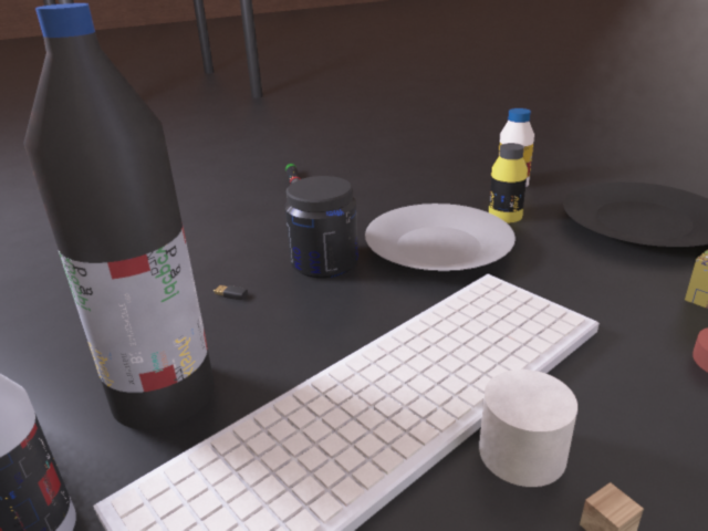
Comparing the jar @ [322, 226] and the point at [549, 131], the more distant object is the point at [549, 131].
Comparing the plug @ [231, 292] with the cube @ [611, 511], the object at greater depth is the plug.
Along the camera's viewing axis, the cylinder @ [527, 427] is 388 mm out.
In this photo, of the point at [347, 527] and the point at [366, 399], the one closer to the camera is the point at [347, 527].
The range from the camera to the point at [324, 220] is 630 mm.
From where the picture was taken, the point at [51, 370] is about 545 mm away.
